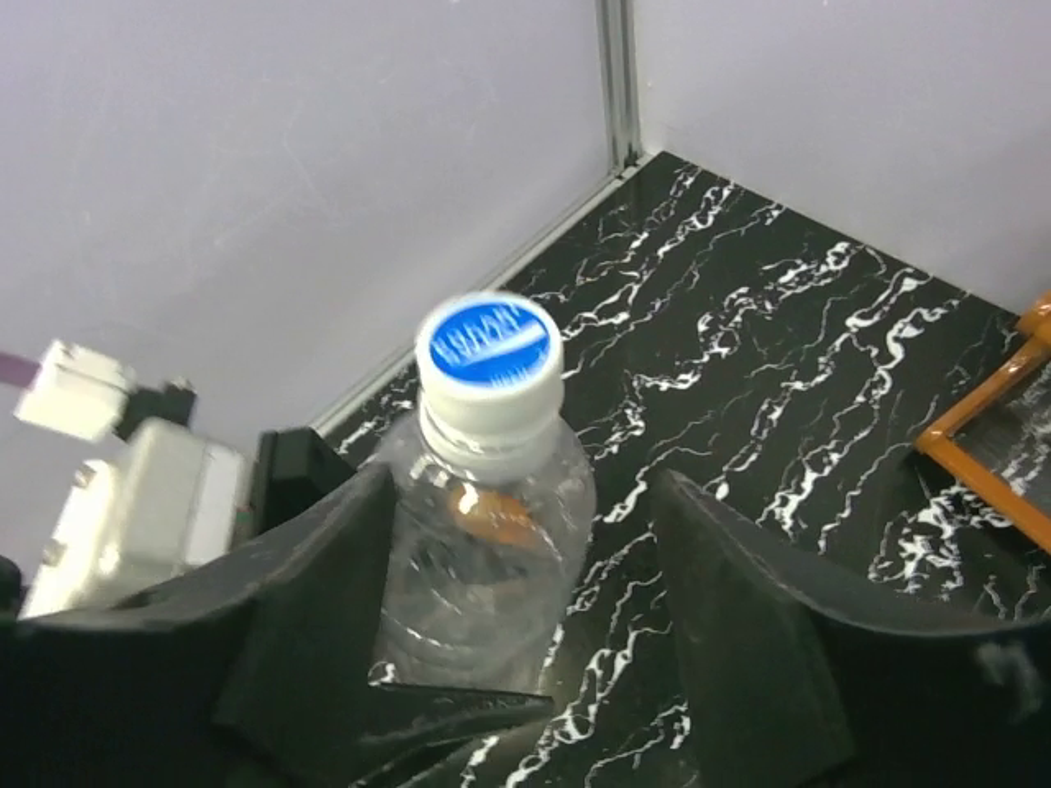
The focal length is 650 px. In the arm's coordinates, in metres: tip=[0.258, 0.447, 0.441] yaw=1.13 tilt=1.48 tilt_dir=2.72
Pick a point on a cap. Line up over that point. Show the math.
Cap: pixel (486, 345)
Spot straight below the gripper: (524, 484)
Error right in the image ≈ 0.000 m
Error up in the image ≈ 0.011 m
Image right, in the arm's axes = (cos(yaw), sin(yaw)) = (cos(1.13), sin(1.13)) = (0.427, 0.904)
Image up, in the arm's axes = (-sin(yaw), cos(yaw)) = (-0.904, 0.427)
Move = error right × image right + error up × image up = 0.000 × (0.427, 0.904) + 0.011 × (-0.904, 0.427) = (-0.010, 0.005) m
Goal = tip + move = (0.258, 0.447) + (-0.010, 0.005) = (0.248, 0.452) m
Distance to move = √((-0.010)² + 0.005²) = 0.011 m
Lined up already (within 0.02 m)? 0.011 < 0.02, so yes
